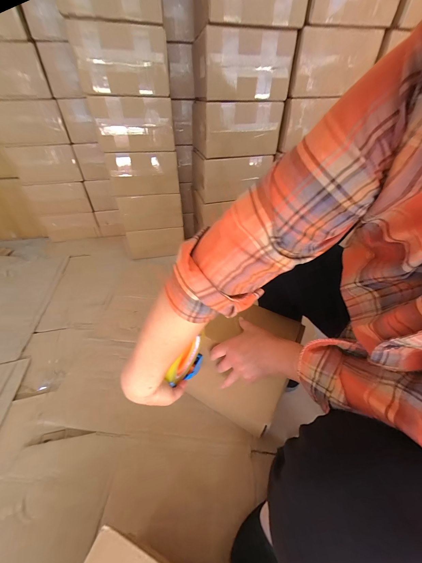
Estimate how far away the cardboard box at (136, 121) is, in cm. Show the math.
Edges: (95, 124), (172, 124)
Physical span ≈ 27.7 cm
Apparent span = 172 - 95 = 77 px
Focal length ≈ 220 px
Distance from the camera = focal length × physical span / apparent span = 220 × 27.7 / 77 = 79.1 cm
